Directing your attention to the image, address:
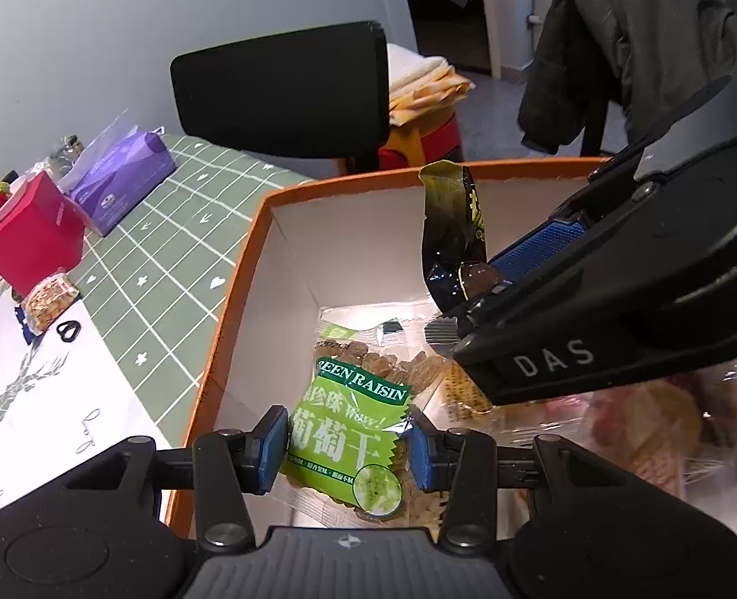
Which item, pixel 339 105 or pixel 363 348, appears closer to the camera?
pixel 363 348

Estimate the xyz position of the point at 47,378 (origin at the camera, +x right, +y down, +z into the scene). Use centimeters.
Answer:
(-34.8, 8.2, 34.2)

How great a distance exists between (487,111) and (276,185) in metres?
1.729

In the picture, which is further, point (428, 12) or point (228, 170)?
point (428, 12)

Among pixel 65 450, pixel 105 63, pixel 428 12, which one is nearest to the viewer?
pixel 65 450

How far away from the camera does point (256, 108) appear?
1.805 feet

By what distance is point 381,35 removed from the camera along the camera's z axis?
0.394 meters

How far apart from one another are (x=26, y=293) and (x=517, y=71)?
235.1 cm

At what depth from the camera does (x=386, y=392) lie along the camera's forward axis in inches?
5.49

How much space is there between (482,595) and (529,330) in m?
0.048

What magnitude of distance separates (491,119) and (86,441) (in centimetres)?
195.9

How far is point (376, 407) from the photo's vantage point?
0.138 m

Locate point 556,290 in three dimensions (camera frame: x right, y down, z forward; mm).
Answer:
(34, -2, 70)

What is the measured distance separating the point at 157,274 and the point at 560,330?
417 mm

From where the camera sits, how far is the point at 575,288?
2.55 inches

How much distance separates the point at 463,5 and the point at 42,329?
3.363 m

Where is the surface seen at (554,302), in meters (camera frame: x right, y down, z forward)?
(0.034, 0.000, 0.070)

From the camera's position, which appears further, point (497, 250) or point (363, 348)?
point (497, 250)

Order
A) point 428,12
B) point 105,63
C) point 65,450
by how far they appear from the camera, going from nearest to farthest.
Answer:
point 65,450 → point 105,63 → point 428,12

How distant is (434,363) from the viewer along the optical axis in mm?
152

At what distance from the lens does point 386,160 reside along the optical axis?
85.8cm

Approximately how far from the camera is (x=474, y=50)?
2253mm

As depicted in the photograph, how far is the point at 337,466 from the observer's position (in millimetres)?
135
